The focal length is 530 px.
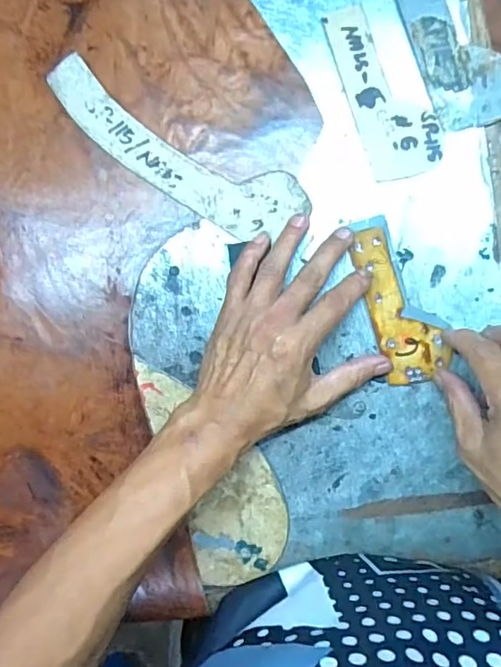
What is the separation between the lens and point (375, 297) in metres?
0.394

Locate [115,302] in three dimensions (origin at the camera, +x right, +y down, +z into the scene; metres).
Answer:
(-0.103, -0.024, 0.406)

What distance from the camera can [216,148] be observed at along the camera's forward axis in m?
0.389

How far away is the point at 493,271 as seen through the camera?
1.267 ft

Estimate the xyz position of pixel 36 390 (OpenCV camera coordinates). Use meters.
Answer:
(-0.166, 0.044, 0.414)

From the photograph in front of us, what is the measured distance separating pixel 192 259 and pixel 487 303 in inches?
8.63

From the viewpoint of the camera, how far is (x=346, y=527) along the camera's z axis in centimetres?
40.8

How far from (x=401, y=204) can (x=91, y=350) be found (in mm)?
257

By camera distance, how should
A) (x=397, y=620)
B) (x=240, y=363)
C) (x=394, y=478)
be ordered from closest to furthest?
(x=397, y=620)
(x=240, y=363)
(x=394, y=478)

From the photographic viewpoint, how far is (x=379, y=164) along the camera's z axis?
0.387 m

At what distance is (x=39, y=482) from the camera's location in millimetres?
423

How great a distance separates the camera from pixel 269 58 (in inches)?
15.02

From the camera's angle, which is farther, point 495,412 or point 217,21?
point 217,21

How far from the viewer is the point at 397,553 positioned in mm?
402

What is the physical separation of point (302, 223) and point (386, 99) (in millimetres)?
107

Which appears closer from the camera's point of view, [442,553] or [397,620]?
[397,620]

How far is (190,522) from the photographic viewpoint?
0.419m

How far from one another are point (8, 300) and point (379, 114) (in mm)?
310

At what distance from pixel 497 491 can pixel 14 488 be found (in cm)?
35.4

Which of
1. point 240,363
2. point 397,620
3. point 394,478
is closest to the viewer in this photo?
point 397,620

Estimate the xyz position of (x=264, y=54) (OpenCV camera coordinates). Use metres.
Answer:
(0.010, -0.199, 0.381)

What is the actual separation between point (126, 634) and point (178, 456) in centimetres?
62.4
